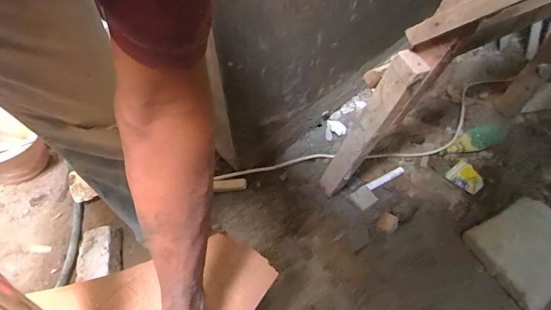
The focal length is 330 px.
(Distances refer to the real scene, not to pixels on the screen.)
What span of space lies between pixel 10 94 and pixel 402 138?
1.04 m

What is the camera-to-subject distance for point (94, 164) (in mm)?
560

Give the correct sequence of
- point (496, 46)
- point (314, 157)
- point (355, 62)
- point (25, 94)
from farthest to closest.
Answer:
1. point (496, 46)
2. point (314, 157)
3. point (355, 62)
4. point (25, 94)

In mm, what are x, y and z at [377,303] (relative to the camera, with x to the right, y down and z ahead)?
(248, 364, 823)

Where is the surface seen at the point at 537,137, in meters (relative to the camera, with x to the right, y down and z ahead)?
(0.941, -0.062, 1.214)

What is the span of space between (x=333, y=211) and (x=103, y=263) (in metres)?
0.61

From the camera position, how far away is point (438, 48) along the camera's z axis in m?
0.56

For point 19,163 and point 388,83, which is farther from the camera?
point 19,163

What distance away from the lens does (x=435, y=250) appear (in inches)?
35.16

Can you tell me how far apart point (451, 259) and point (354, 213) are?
0.27 m

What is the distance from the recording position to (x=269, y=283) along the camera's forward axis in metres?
0.47

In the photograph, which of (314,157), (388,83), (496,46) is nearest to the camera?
(388,83)

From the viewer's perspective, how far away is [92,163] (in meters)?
0.56

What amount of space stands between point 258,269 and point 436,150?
83.0cm

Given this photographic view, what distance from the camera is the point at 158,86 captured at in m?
0.23

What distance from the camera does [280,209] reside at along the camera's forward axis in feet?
2.94

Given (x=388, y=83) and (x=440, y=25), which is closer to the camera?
(x=440, y=25)

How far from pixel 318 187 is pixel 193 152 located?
774mm

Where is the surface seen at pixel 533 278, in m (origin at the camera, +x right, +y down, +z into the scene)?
(0.639, 0.306, 0.842)

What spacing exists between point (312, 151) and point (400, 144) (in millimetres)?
305

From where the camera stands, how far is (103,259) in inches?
31.16

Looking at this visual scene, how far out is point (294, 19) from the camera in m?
0.71

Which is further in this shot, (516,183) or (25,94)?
(516,183)
